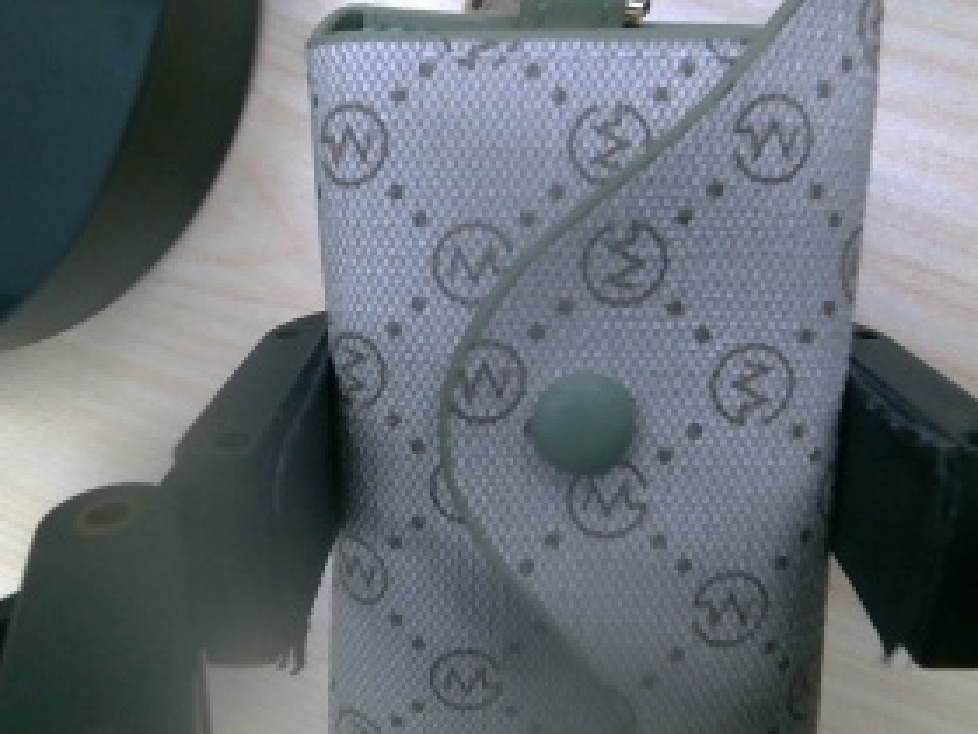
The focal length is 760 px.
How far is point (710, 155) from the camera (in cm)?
7.1
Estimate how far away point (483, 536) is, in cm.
8.0
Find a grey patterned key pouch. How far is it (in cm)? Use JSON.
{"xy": [595, 173], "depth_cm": 7.3}
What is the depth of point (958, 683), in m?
0.138
